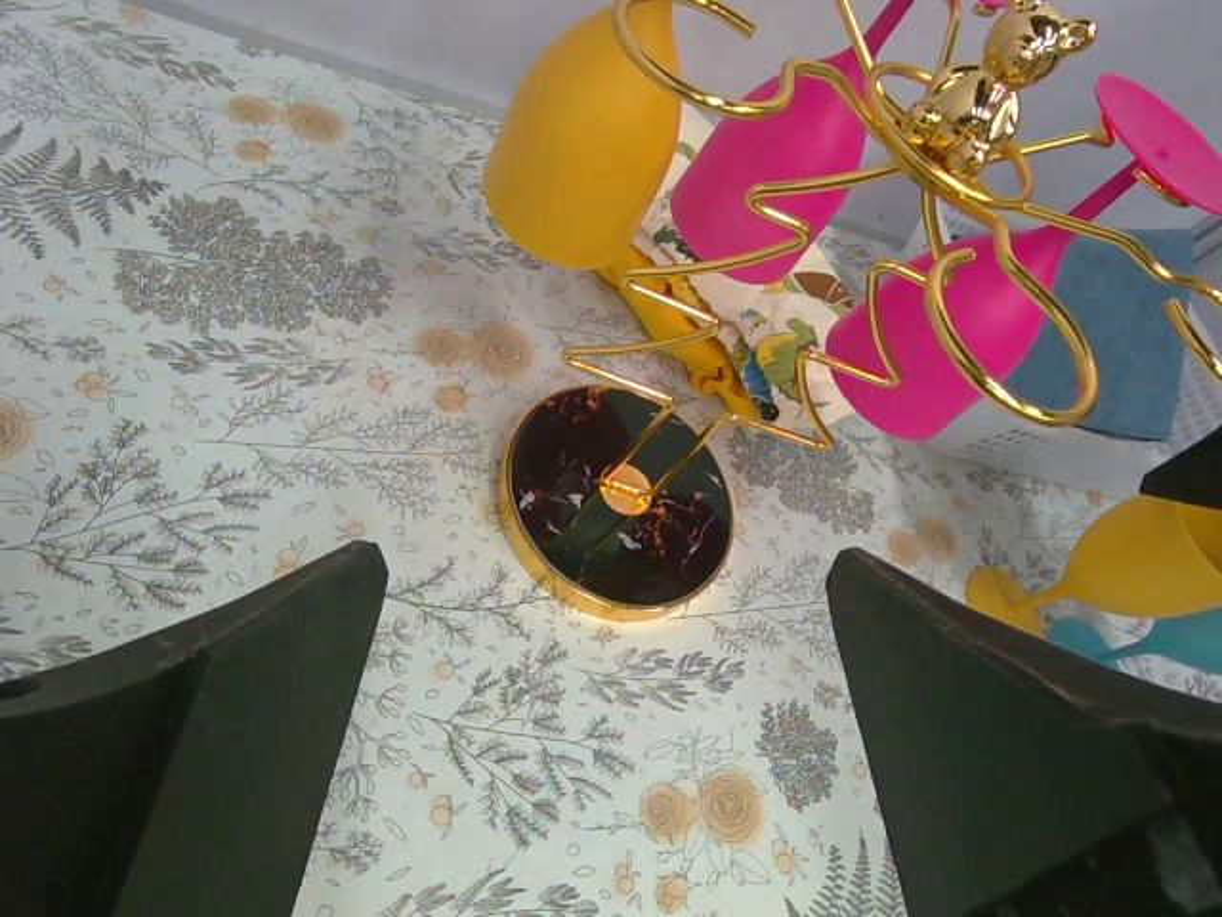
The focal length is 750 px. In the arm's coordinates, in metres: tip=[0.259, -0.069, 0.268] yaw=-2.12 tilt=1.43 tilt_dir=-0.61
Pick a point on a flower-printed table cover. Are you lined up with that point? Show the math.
Flower-printed table cover: pixel (281, 342)
Spot straight below the gripper: (391, 767)
Gap right in the picture ≈ -0.098 m
Gap up in the picture ≈ 0.227 m
Picture right, in the arm's axes = (cos(yaw), sin(yaw)) = (cos(-2.12), sin(-2.12)) = (-0.522, -0.853)
Picture up, in the arm's axes = (-sin(yaw), cos(yaw)) = (0.853, -0.522)
Move = gap right · picture right + gap up · picture up = -0.098 · (-0.522, -0.853) + 0.227 · (0.853, -0.522) = (0.245, -0.035) m
Target = tip + move = (0.259, -0.069) + (0.245, -0.035) = (0.504, -0.104) m
Length of the move = √(0.245² + (-0.035)²) = 0.247 m
Lined up (within 0.02 m)? 0.247 ≥ 0.02, so no
